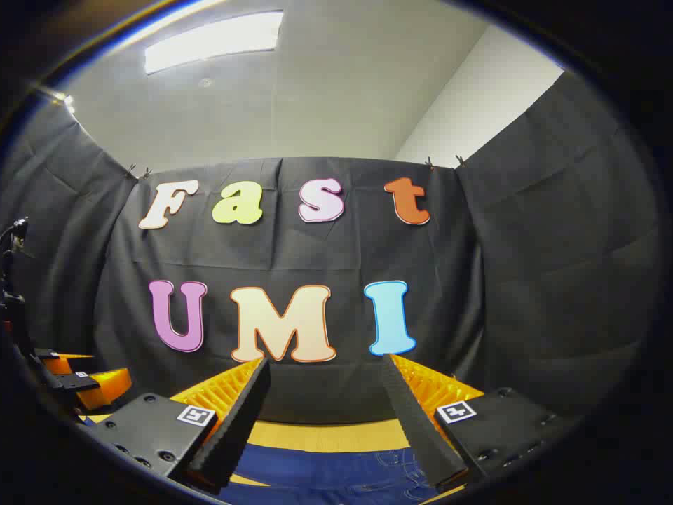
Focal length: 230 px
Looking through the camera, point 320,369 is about 647 millimeters away.
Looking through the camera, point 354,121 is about 1987 millimeters away.
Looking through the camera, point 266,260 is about 791 millimeters away.
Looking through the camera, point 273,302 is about 728 millimeters away.
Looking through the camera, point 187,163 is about 2126 millimeters away.
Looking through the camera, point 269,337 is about 674 millimeters away.
